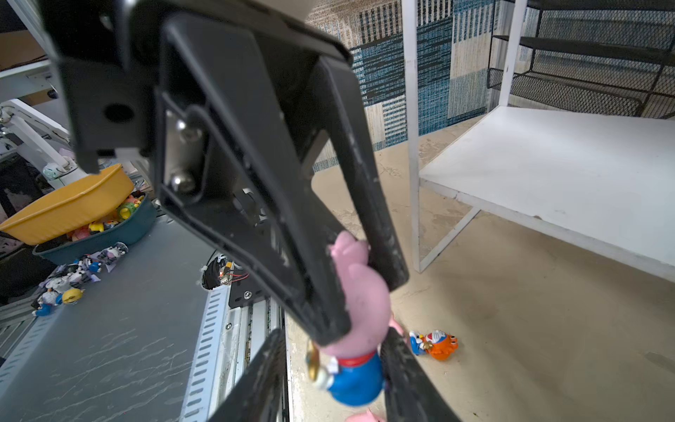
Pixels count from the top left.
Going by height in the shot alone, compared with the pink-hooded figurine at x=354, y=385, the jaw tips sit higher.
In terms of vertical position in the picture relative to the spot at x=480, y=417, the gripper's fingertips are further up.
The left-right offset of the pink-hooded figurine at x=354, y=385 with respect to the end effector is 0.7cm right.
